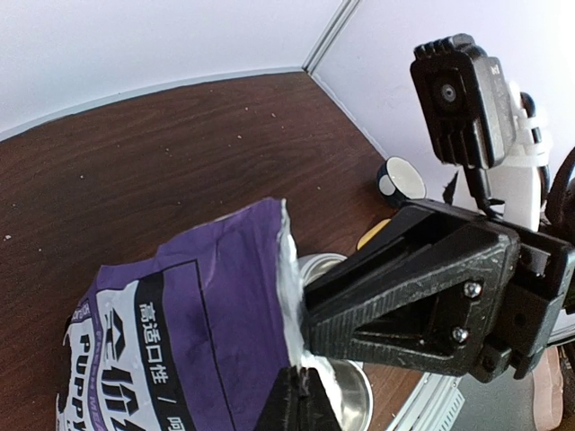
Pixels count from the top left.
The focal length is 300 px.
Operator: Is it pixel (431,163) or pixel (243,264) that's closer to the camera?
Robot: pixel (243,264)
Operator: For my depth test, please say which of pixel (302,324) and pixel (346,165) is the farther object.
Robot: pixel (346,165)
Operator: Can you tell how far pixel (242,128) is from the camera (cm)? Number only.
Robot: 53.8
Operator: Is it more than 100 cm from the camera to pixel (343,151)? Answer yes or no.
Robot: No
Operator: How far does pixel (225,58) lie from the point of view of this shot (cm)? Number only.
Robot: 57.3
